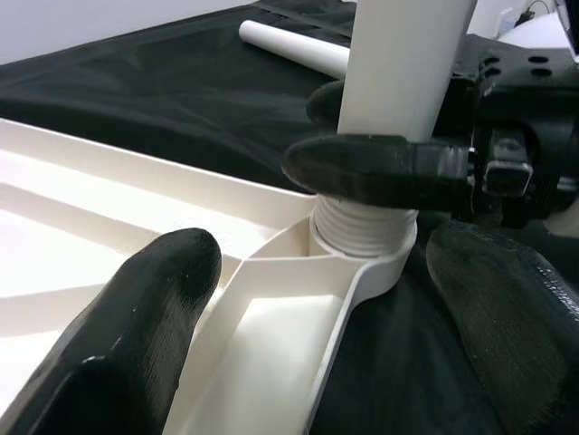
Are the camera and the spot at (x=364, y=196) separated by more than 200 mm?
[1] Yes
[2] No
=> 2
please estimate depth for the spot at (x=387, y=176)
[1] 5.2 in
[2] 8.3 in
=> 1
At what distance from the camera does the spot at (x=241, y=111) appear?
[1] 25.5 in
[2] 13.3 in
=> 2
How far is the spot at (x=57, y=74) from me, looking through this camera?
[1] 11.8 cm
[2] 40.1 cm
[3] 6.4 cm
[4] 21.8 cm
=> 2
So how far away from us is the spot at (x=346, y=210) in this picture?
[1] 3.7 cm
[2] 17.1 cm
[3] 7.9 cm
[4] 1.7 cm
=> 2
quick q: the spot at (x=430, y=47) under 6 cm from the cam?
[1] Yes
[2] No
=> 2
